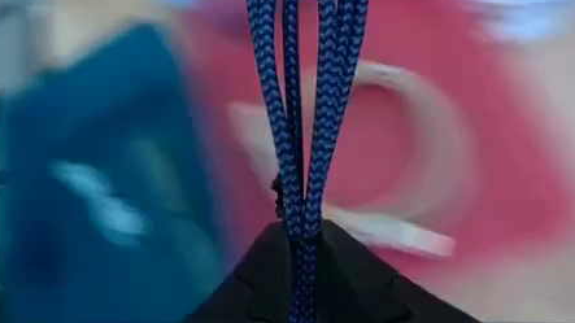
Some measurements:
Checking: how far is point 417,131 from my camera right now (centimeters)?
31.1
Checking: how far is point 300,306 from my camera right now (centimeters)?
9.5
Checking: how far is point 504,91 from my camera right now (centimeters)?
30.2
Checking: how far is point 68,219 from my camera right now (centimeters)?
38.5
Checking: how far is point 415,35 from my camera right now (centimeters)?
33.2
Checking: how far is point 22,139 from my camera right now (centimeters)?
37.8
